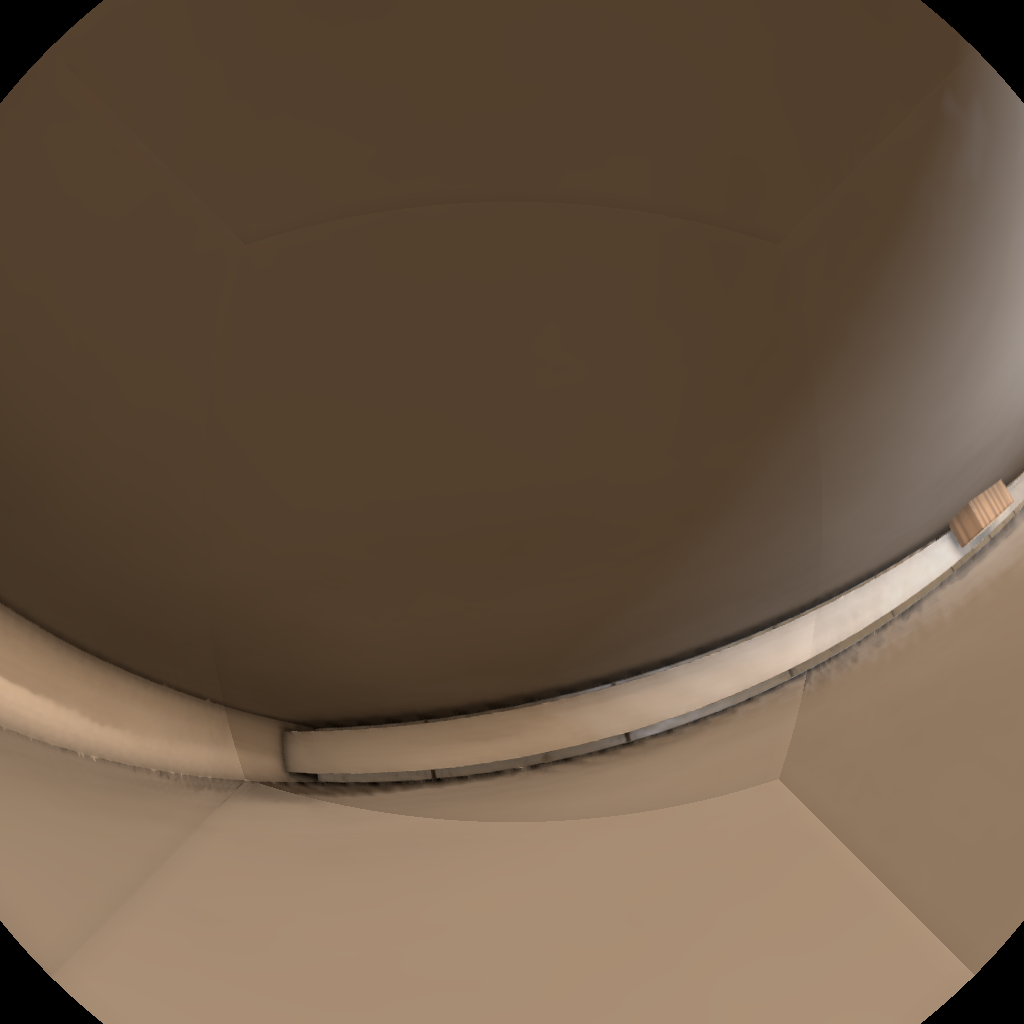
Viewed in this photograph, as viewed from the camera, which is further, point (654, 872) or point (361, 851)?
point (361, 851)

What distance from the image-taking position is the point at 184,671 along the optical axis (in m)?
0.30

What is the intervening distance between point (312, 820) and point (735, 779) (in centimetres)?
16.5

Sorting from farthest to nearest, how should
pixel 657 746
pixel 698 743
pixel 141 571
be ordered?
1. pixel 657 746
2. pixel 698 743
3. pixel 141 571

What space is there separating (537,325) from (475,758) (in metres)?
0.61

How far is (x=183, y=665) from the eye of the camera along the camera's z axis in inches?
11.06

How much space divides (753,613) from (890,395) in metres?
0.42

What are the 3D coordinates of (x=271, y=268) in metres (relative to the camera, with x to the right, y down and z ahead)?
(-0.057, -0.058, 0.069)

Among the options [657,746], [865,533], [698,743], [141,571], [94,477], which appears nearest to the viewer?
[94,477]

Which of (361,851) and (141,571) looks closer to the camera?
(361,851)

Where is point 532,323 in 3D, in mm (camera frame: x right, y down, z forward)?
(6, -51, 99)

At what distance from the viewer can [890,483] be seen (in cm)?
24.2

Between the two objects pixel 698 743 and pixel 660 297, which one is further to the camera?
pixel 698 743

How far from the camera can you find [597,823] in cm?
7.8

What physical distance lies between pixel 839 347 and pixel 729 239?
0.277 feet

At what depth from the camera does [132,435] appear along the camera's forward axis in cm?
9.0

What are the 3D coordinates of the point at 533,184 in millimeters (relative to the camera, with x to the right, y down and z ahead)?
(5, -74, 67)

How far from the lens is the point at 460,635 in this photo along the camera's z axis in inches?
11.31

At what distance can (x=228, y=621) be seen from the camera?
8.33 inches

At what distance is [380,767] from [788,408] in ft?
2.28

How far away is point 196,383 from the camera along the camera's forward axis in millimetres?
86

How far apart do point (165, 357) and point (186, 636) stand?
258 millimetres

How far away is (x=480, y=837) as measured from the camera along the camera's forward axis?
8.5 centimetres
